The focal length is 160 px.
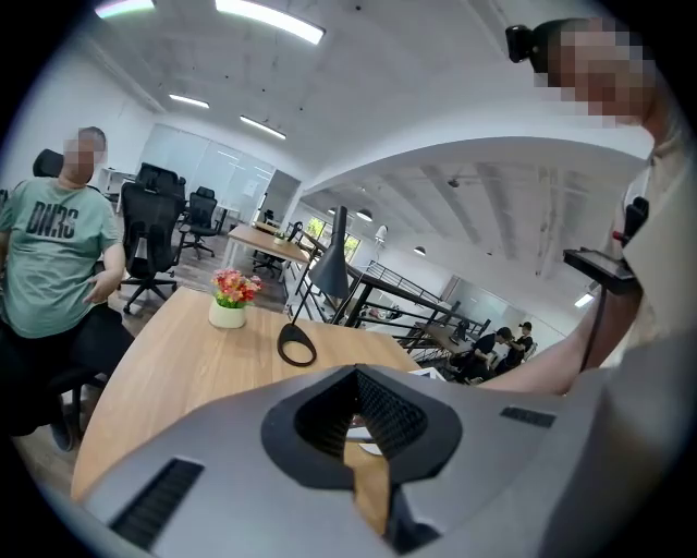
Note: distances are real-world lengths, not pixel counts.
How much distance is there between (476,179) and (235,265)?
4569mm

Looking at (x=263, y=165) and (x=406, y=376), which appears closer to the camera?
(x=406, y=376)

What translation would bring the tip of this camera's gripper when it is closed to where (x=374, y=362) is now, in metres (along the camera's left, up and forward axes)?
(-0.101, -0.322, 0.596)

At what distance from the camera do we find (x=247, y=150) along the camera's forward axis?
3386 mm

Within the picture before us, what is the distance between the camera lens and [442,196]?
3326 mm

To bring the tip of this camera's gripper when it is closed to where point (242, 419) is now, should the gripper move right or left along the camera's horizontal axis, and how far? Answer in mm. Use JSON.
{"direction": "left", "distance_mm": 50}

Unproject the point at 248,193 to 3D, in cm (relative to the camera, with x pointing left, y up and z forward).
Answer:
(290.2, 250.6, 395.3)

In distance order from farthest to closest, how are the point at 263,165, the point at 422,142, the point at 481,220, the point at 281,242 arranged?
the point at 263,165 > the point at 481,220 > the point at 281,242 > the point at 422,142

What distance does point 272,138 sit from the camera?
355.5 centimetres

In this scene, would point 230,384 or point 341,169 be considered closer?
point 230,384

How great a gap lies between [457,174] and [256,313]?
3.68 m

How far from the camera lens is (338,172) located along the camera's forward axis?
8.515ft

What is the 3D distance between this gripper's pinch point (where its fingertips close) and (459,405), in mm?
70

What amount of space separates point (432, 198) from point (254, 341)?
179.48 inches

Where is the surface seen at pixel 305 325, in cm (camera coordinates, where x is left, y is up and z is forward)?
(20.6, -20.6, 73.0)

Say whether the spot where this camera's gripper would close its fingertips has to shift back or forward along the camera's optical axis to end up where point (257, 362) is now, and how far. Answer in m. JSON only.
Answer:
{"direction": "forward", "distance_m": 0.309}

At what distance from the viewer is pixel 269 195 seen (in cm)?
435.3

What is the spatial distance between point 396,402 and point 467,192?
3998 mm

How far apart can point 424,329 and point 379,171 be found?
2.10 metres

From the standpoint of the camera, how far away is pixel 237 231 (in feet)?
5.70

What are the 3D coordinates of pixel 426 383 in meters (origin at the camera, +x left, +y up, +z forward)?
(-0.042, -0.056, 0.077)

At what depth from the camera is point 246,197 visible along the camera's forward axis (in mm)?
3966

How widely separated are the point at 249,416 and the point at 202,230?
316.1 cm

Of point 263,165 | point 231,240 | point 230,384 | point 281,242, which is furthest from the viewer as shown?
point 263,165

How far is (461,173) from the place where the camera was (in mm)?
2356

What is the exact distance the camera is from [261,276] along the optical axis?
271.9 cm

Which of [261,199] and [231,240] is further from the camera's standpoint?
[261,199]
